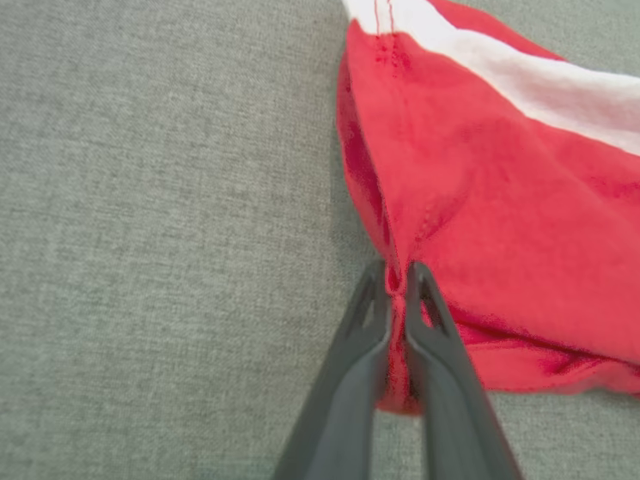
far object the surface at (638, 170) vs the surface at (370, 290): The surface at (638, 170).
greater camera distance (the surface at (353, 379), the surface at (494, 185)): The surface at (494, 185).
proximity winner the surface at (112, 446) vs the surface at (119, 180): The surface at (112, 446).
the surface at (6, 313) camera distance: 115 mm.
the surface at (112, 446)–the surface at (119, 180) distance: 73 mm.
